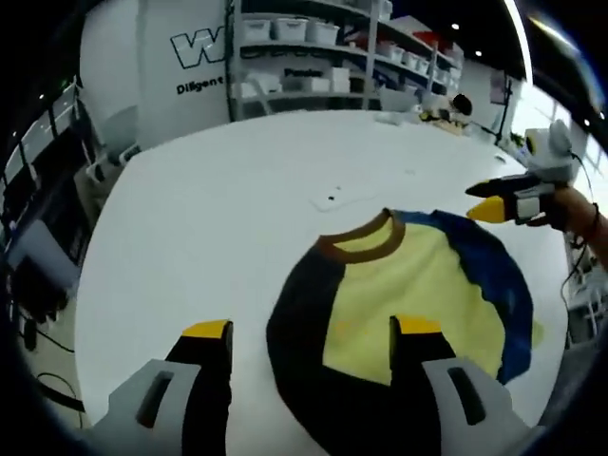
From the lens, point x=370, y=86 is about 189 cm away.
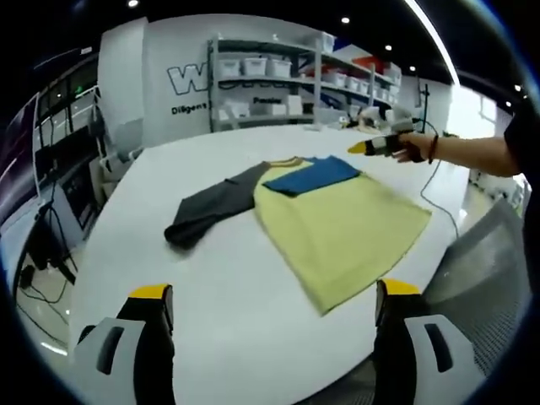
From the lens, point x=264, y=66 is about 178 cm away.
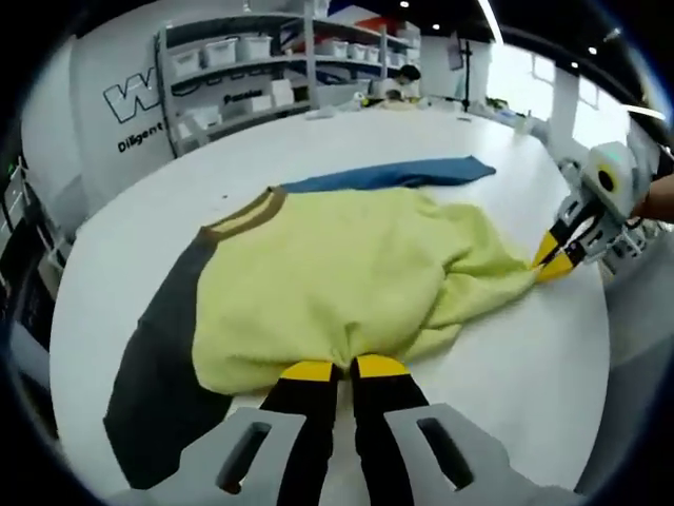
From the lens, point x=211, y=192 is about 36 cm away.
